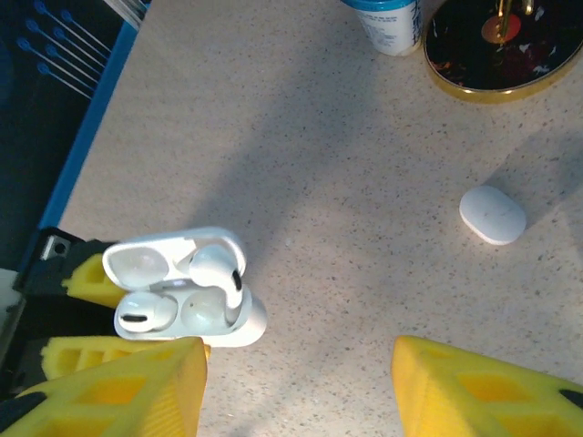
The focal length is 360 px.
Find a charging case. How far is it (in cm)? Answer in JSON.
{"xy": [150, 263], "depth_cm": 13.8}
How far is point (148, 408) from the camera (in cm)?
6.0
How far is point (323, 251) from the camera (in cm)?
40.7
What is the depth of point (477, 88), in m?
0.364
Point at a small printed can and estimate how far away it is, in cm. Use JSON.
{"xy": [392, 22], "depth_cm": 37.5}
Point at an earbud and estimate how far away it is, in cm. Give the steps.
Location: (142, 311)
Edge pixels: (116, 312), (177, 312)
Apparent size = 177 - 116 = 61 px
Physical size ≈ 2.2 cm
Distance from the camera = focal length × physical size / apparent size = 360 × 2.2 / 61 = 13.0 cm
